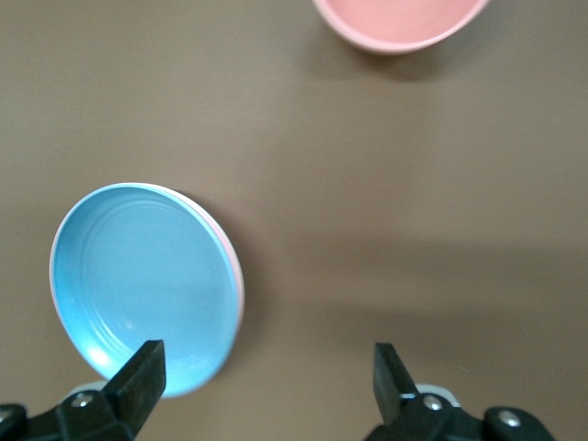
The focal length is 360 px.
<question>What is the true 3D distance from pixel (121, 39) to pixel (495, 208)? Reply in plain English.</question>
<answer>Pixel (495, 208) lies at a distance from pixel (121, 39) of about 379 mm.</answer>
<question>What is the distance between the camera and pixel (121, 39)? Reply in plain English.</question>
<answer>From the look of it, pixel (121, 39) is 338 mm from the camera.</answer>
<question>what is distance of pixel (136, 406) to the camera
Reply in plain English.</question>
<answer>The camera sees pixel (136, 406) at a depth of 122 mm.</answer>
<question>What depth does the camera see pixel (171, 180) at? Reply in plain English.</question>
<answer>Pixel (171, 180) sits 348 mm from the camera.</answer>
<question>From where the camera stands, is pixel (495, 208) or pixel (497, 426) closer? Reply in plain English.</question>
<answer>In the comparison between pixel (495, 208) and pixel (497, 426), the closer to the camera is pixel (497, 426).</answer>
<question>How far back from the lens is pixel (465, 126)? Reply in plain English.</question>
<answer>Pixel (465, 126) has a depth from the camera of 303 mm.</answer>
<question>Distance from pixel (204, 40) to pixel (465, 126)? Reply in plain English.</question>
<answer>A string stretched from pixel (465, 126) to pixel (204, 40) would measure 246 mm.</answer>
